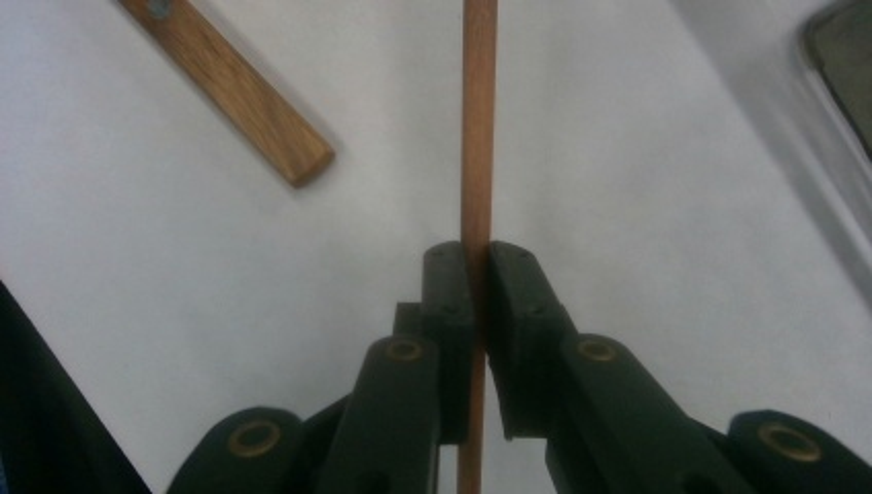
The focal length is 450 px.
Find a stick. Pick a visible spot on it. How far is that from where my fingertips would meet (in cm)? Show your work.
Where the fingertips would meet: at (470, 273), depth ≈ 11.2 cm
Stick: at (299, 153), depth ≈ 12.6 cm
Ahead = object depth - fingertip depth = 12.6 - 11.2 = 1.4 cm
Right of the fingertips ≈ -4.7 cm
Down from the fingertips ≈ -3.3 cm
Total distance = sqrt(ahead^2 + right^2 + down^2) = sqrt(1.4^2 + (-4.7)^2 + (-3.3)^2) = 5.9 cm
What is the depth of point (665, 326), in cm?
14.1
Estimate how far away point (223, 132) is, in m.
0.135
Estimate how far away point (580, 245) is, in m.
0.139
